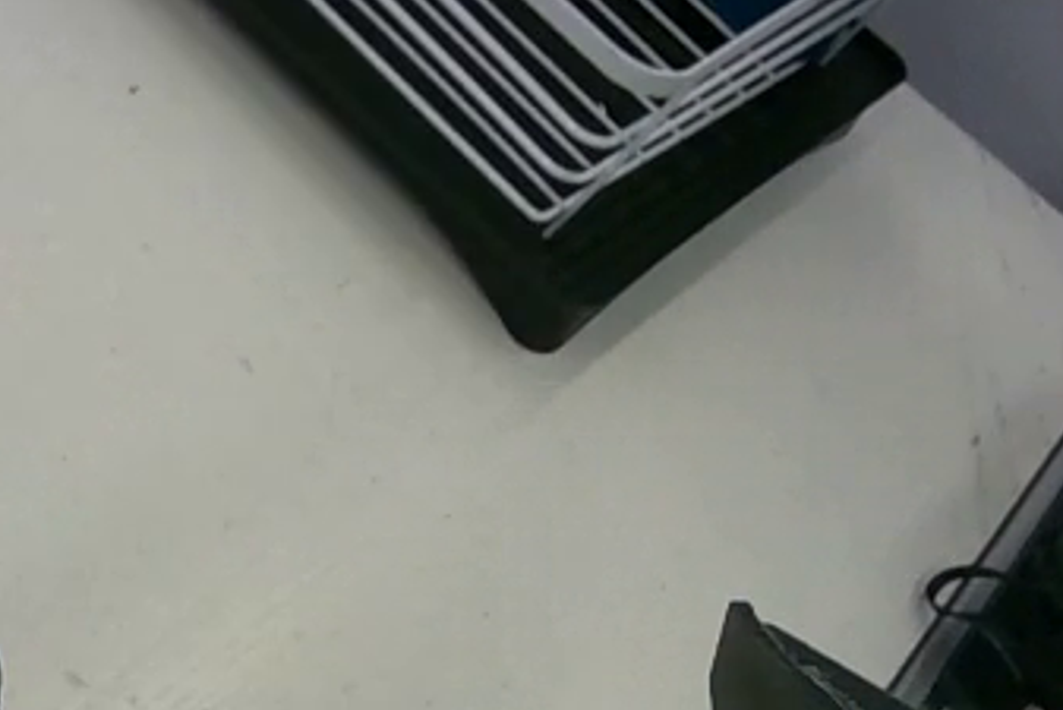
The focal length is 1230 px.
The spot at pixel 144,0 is 0.0 centimeters above the tabletop.
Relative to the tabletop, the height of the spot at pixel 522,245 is 4.0 centimeters.
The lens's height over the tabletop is 39.5 centimeters.
